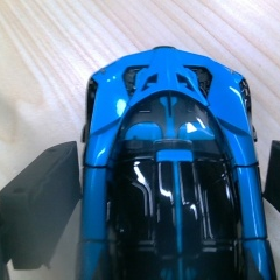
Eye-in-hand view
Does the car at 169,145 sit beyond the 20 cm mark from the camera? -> No
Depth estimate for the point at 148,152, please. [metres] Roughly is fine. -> 0.08
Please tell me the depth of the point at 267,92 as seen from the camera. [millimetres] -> 128
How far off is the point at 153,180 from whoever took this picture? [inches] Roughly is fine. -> 3
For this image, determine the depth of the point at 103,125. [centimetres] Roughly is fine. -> 8
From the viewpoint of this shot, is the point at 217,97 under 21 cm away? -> Yes
